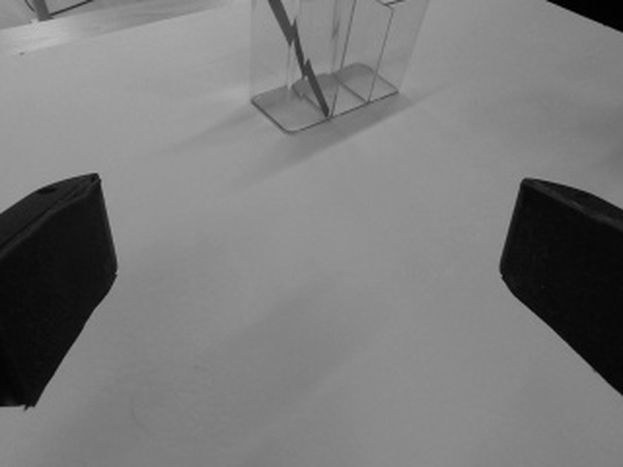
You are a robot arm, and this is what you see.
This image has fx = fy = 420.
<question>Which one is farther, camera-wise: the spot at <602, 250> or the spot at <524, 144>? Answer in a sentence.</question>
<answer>The farther one is the spot at <524, 144>.</answer>
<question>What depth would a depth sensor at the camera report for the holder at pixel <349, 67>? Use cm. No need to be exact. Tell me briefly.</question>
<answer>Roughly 32 centimeters from the viewpoint.</answer>
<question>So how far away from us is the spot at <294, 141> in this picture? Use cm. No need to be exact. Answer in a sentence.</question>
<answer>Its depth is about 32 centimeters.</answer>
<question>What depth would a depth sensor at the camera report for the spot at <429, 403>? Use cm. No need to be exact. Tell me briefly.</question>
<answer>Roughly 21 centimeters.</answer>
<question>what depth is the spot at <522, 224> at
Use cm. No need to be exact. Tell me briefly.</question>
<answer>Somewhere near 9 centimeters.</answer>
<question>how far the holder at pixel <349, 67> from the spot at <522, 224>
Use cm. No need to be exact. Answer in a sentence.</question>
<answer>That's roughly 26 centimeters.</answer>
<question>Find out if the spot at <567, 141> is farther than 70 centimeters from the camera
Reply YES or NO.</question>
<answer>NO</answer>
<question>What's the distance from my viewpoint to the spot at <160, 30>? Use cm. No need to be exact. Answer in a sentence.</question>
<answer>It's 41 centimeters away.</answer>
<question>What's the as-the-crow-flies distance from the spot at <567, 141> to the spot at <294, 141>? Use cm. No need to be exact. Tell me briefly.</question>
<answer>roughly 23 centimeters</answer>
